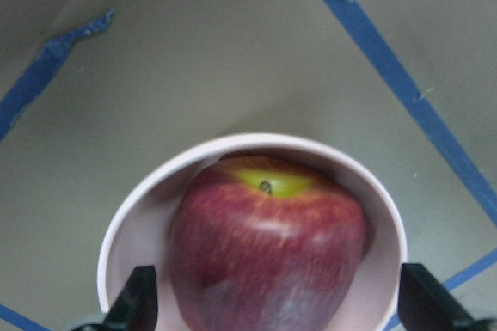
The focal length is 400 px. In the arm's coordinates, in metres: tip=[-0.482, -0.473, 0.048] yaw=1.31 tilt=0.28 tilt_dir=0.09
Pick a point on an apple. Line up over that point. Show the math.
Apple: at (267, 235)
Going straight down, the gripper lands at: (276, 277)
Gap right in the image ≈ -0.004 m
Gap up in the image ≈ 0.023 m
Image right, in the arm's axes = (cos(yaw), sin(yaw)) = (cos(1.31), sin(1.31)) = (0.258, 0.966)
Image up, in the arm's axes = (-sin(yaw), cos(yaw)) = (-0.966, 0.258)
Move = gap right × image right + gap up × image up = -0.004 × (0.258, 0.966) + 0.023 × (-0.966, 0.258) = (-0.023, 0.002) m
New position = tip + move = (-0.482, -0.473) + (-0.023, 0.002) = (-0.505, -0.471) m
Distance to move = √((-0.023)² + 0.002²) = 0.023 m
Lined up before the move (within 0.02 m)? 0.023 ≥ 0.02, so no
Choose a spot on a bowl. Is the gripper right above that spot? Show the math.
Bowl: at (135, 239)
Going straight down, the gripper lands at: (276, 277)
Gap right in the image ≈ -0.058 m
Gap up in the image ≈ 0.006 m
Image right, in the arm's axes = (cos(yaw), sin(yaw)) = (cos(1.31), sin(1.31)) = (0.258, 0.966)
Image up, in the arm's axes = (-sin(yaw), cos(yaw)) = (-0.966, 0.258)
Move = gap right × image right + gap up × image up = -0.058 × (0.258, 0.966) + 0.006 × (-0.966, 0.258) = (-0.021, -0.054) m
New position = tip + move = (-0.482, -0.473) + (-0.021, -0.054) = (-0.503, -0.527) m
Distance to move = √((-0.021)² + (-0.054)²) = 0.058 m
Lined up (within 0.02 m)? 0.058 ≥ 0.02, so no
